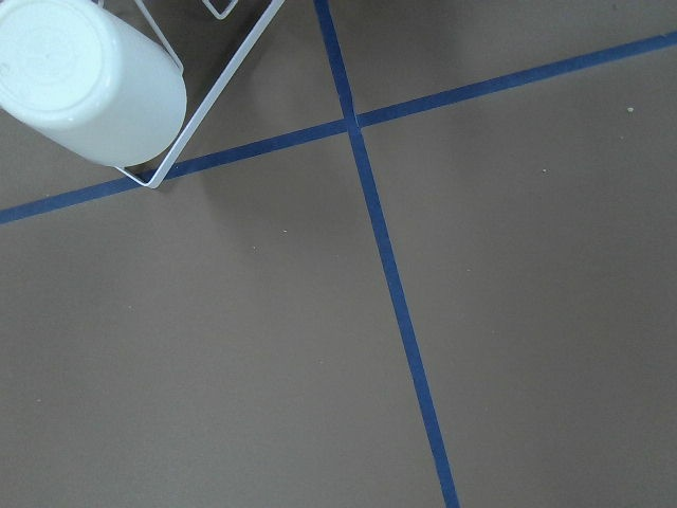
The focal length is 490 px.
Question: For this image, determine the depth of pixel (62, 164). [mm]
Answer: 363 mm

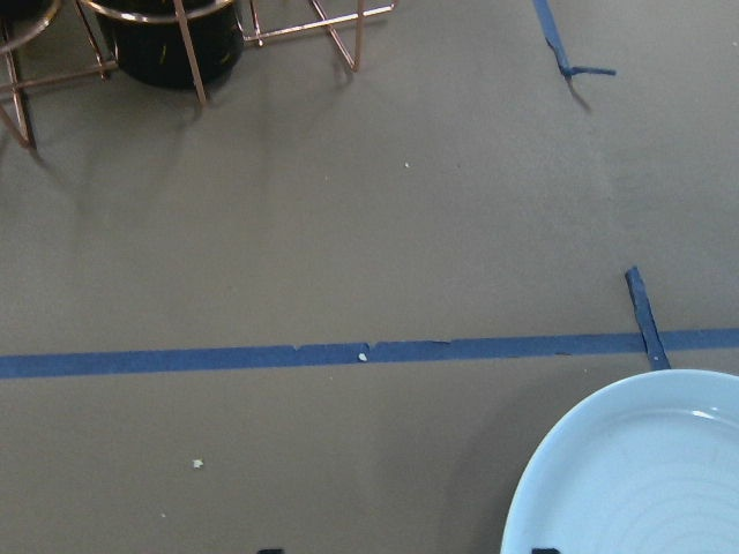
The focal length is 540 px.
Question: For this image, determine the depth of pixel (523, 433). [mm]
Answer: 229 mm

